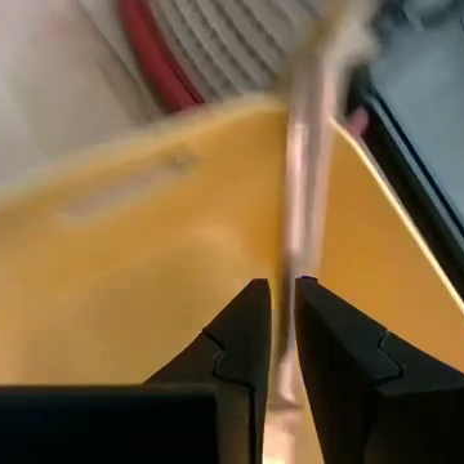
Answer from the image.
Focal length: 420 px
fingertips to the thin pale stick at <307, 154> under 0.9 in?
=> no
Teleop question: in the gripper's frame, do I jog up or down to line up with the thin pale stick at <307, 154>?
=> up
